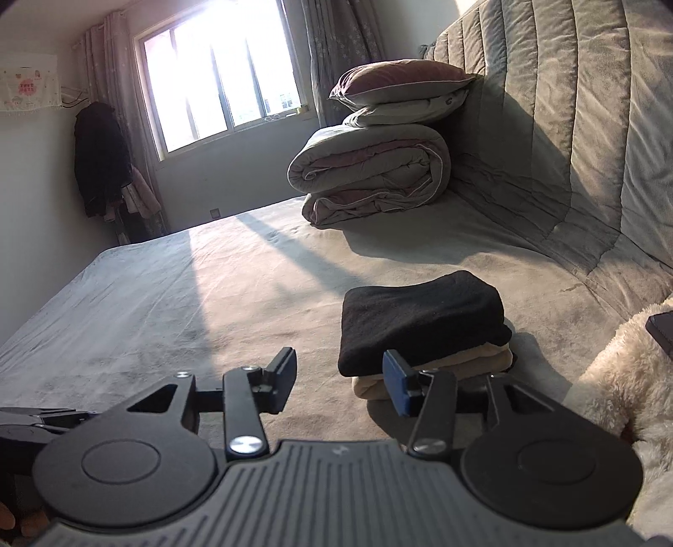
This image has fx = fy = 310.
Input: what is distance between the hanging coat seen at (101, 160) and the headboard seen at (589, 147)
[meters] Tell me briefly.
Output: Looks like 2.895 m.
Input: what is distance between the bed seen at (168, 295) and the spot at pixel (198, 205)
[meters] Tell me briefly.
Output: Looks like 1.989 m.
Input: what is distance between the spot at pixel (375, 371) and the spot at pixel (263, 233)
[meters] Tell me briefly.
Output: Looks like 0.854 m.
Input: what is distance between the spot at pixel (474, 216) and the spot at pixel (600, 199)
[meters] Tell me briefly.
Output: Looks like 0.370 m.
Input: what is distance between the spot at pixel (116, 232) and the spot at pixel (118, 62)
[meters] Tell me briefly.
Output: Looks like 1.589 m.
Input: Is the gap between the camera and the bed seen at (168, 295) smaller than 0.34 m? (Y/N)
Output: N
